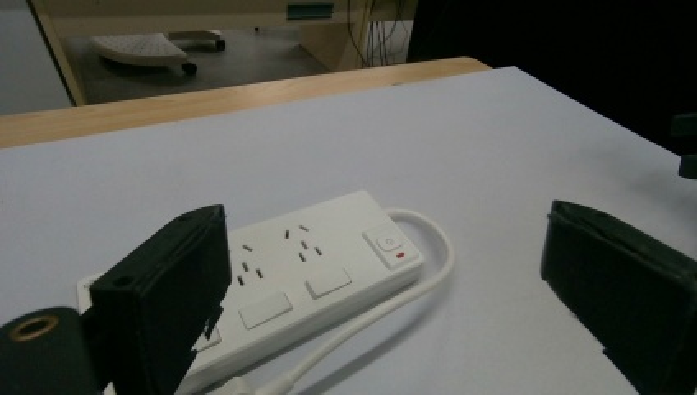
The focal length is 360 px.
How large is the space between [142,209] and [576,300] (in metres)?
0.31

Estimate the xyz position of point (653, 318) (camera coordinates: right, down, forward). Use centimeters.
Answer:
(5.6, 2.2, 6.5)

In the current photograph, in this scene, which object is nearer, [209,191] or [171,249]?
[171,249]

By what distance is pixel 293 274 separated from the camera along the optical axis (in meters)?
0.24

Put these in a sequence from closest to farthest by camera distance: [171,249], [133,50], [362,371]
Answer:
[171,249], [362,371], [133,50]

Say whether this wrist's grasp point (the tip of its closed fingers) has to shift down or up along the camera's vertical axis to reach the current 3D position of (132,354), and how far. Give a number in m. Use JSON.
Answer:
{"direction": "down", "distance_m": 0.020}

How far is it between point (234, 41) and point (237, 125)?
6.574ft

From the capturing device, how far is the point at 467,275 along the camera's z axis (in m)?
0.29

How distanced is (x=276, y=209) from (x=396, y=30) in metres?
1.73

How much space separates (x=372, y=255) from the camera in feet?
0.86

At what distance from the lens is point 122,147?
1.131ft

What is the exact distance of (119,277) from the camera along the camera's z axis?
0.207ft

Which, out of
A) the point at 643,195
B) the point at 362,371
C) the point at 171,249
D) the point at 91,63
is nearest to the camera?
the point at 171,249

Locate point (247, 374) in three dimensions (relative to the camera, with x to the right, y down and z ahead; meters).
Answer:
(-0.061, 0.106, 0.213)

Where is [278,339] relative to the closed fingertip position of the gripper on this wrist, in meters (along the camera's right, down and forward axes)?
(-0.052, 0.078, 0.102)

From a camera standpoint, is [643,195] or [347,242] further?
[643,195]

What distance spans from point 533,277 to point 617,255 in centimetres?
25.7

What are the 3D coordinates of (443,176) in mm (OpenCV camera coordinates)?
(101, -23, 384)

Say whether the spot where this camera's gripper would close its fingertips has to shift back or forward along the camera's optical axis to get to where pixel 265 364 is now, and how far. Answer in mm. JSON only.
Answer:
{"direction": "forward", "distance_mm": 105}

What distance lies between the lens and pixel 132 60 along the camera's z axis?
1592mm

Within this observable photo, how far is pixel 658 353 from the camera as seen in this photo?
6.4 cm

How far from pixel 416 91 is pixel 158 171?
14.51 inches

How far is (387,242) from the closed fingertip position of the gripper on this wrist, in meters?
0.16

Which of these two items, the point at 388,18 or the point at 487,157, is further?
the point at 388,18

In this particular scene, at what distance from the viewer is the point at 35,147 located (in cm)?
32.8

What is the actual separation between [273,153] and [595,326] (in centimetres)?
33.1

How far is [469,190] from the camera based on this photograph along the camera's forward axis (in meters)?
0.38
